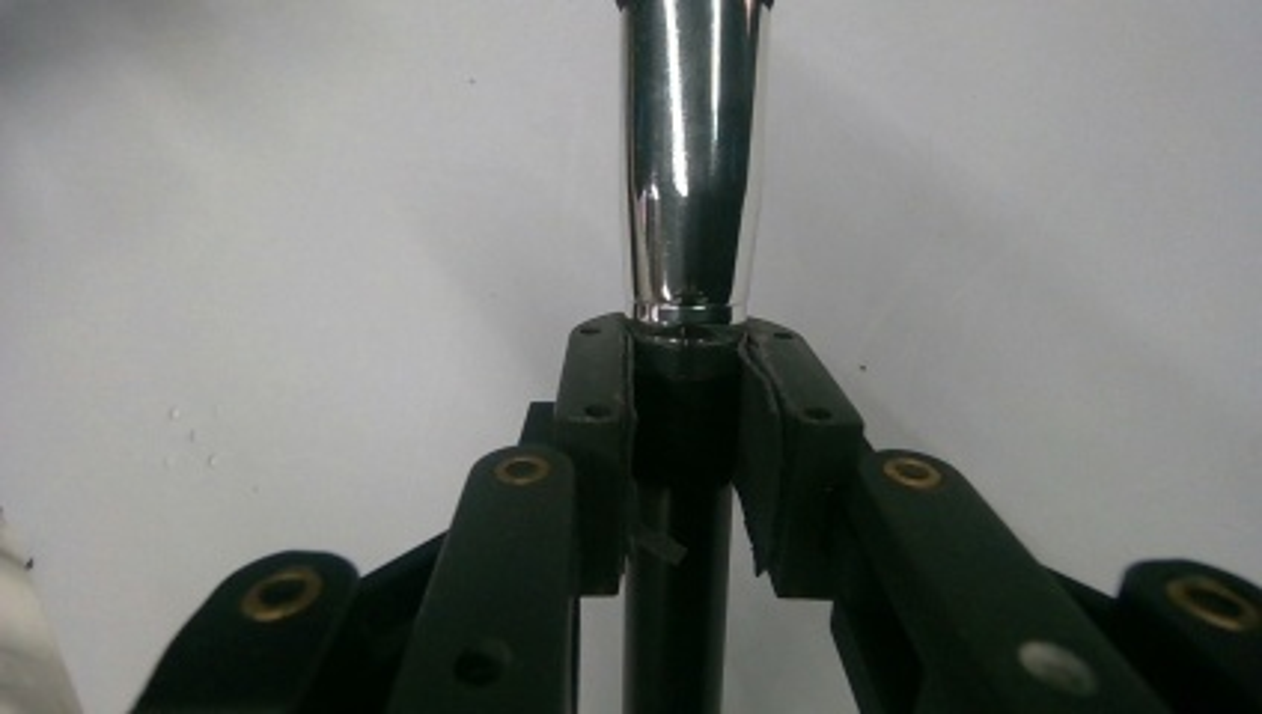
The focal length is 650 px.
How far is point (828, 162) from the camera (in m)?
0.18
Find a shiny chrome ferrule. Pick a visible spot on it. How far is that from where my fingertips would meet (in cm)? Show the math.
Where the fingertips would meet: at (681, 394), depth: about 11.2 cm
Shiny chrome ferrule: at (694, 46), depth: about 7.4 cm
Ahead = object depth - fingertip depth = 7.4 - 11.2 = -3.8 cm
Right of the fingertips: about -0.1 cm
Down from the fingertips: about -4.2 cm
Straight-line distance = sqrt(ahead^2 + right^2 + down^2) = sqrt((-3.8)^2 + (-0.1)^2 + (-4.2)^2) = 5.7 cm
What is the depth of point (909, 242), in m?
0.17
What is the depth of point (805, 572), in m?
0.07
